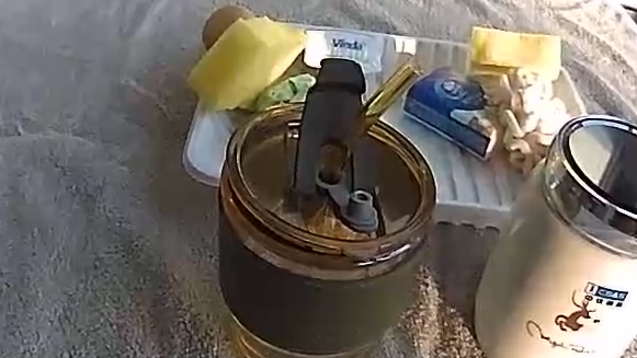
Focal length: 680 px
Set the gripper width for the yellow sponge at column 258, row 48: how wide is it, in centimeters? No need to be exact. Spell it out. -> four centimetres
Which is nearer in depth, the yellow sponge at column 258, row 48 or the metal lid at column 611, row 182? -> the metal lid
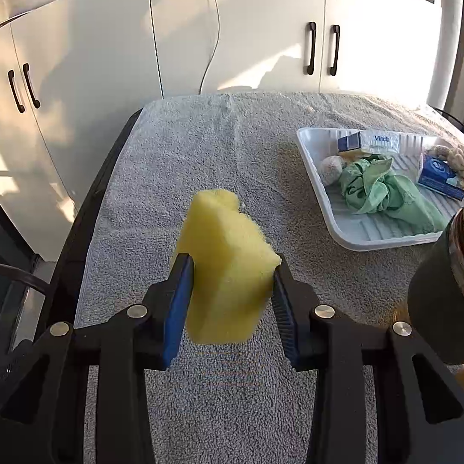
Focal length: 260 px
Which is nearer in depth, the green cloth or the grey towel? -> the grey towel
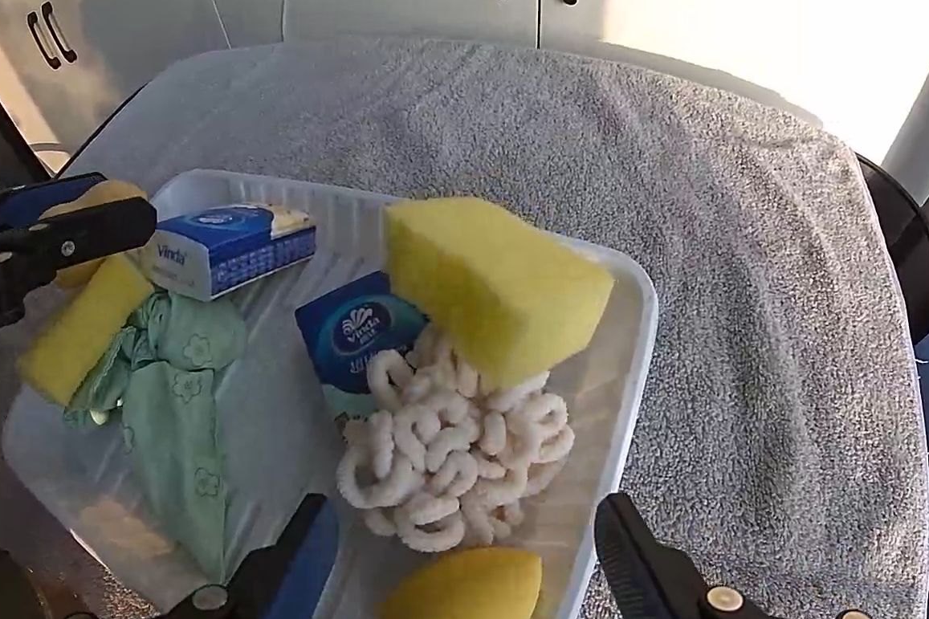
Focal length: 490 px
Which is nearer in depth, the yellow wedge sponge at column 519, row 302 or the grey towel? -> the yellow wedge sponge
